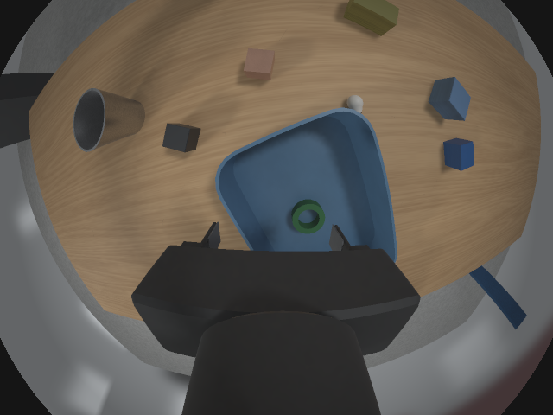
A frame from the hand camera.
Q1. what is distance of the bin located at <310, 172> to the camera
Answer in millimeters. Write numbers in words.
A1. Two hundred sixty-nine millimetres

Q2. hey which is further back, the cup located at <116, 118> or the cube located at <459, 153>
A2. The cube

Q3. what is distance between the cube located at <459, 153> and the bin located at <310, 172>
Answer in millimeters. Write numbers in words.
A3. Two hundred seventy-five millimetres

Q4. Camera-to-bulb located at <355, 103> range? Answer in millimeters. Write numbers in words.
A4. Two hundred eleven millimetres

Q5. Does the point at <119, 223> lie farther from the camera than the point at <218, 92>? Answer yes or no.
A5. Yes

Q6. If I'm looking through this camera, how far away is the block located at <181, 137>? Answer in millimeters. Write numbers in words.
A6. Two hundred thirteen millimetres

